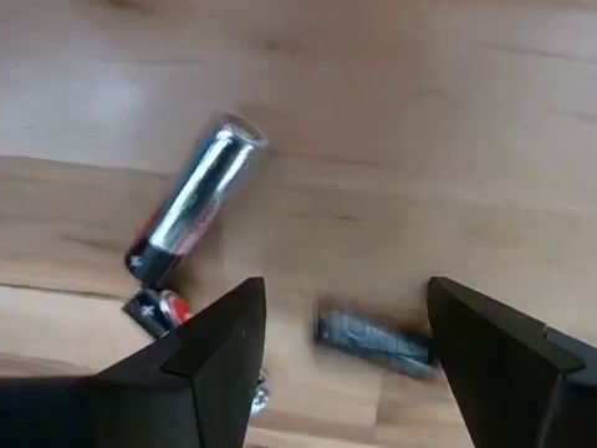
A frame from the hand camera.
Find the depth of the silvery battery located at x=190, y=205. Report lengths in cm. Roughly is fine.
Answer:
10cm
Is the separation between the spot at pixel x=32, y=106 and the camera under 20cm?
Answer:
yes
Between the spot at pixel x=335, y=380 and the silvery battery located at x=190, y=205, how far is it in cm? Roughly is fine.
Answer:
7cm
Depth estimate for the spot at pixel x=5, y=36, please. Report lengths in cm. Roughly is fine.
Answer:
11cm
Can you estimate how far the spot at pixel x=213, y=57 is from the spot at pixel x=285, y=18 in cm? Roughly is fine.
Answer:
2cm
